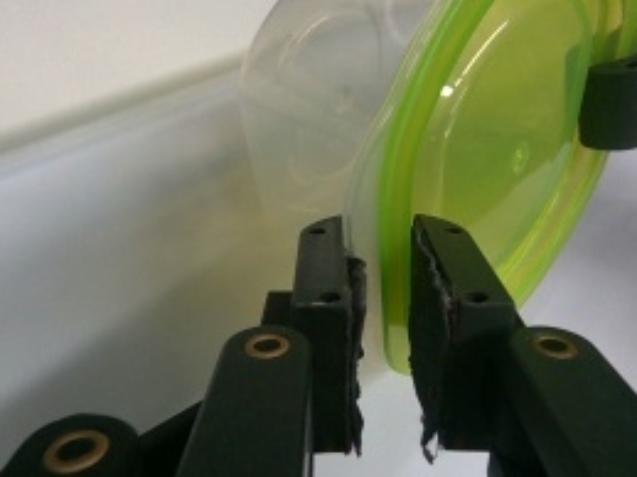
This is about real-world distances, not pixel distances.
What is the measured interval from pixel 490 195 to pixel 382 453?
0.08 m

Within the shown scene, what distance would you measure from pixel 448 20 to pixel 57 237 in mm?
116

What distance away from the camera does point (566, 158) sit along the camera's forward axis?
0.15 meters

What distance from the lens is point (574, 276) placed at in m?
0.21

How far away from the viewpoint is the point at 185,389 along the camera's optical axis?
5.52 inches

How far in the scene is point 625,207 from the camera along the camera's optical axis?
0.25 meters

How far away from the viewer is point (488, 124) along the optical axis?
12.3 cm

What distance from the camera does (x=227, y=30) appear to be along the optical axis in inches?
7.51

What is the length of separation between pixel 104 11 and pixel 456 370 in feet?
0.53

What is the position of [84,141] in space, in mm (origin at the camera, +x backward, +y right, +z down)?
(-164, -71, -30)

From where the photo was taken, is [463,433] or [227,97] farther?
[227,97]

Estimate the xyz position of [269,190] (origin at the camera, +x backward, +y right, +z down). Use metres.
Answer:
(-0.170, -0.015, -0.015)

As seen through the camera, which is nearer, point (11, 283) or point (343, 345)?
point (343, 345)

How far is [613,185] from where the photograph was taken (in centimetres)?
25.1

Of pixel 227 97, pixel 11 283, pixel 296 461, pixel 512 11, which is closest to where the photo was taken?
pixel 296 461

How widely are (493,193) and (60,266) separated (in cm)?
11.7

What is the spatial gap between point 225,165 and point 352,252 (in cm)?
8.4

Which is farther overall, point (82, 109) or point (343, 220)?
point (82, 109)

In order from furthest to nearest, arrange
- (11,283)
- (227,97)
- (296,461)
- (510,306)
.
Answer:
1. (227,97)
2. (11,283)
3. (510,306)
4. (296,461)

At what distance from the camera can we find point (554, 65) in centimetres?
12.4

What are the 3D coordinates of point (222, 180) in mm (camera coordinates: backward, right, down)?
(-176, -31, -19)

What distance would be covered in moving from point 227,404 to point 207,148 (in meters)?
0.13

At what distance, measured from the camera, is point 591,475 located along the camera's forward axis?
0.161 ft
